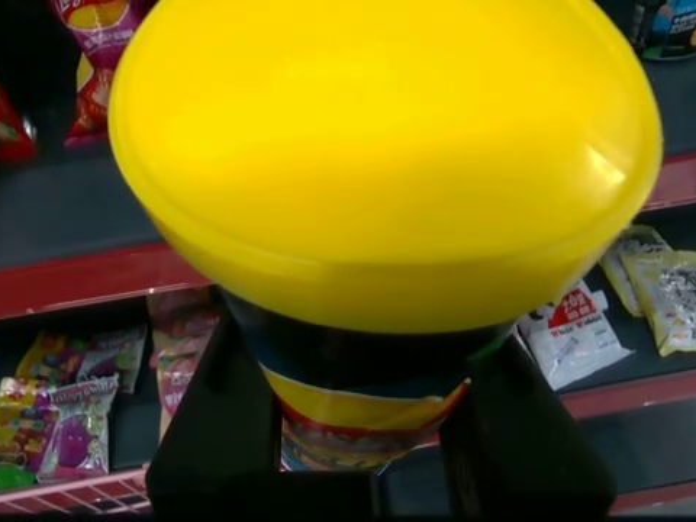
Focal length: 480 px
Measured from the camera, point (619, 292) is 0.80 meters away.
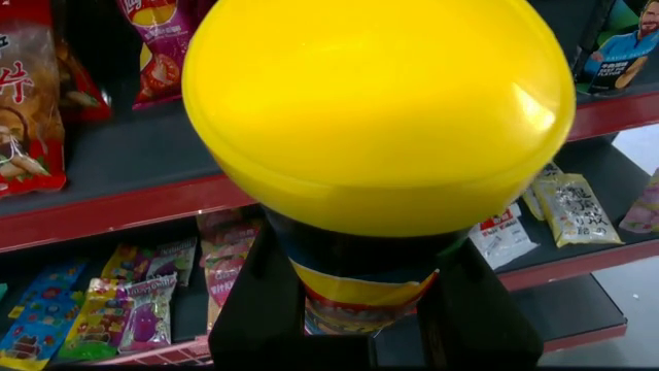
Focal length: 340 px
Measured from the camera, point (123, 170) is 0.38 meters away.
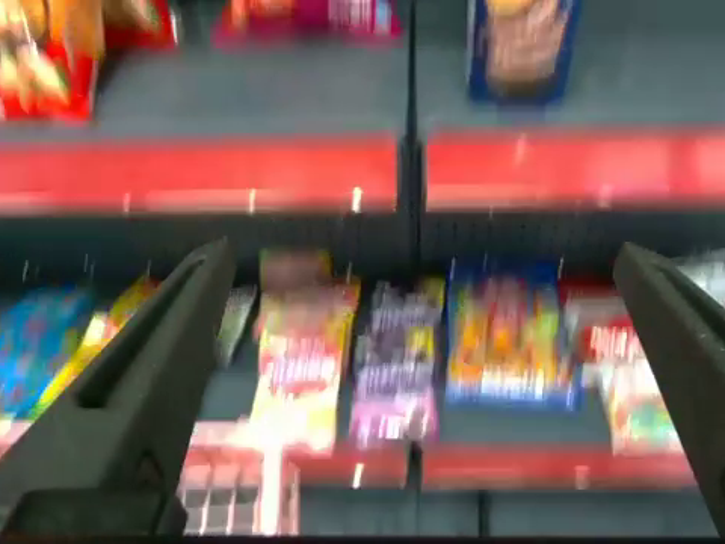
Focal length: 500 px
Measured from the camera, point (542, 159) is 0.28 meters away.
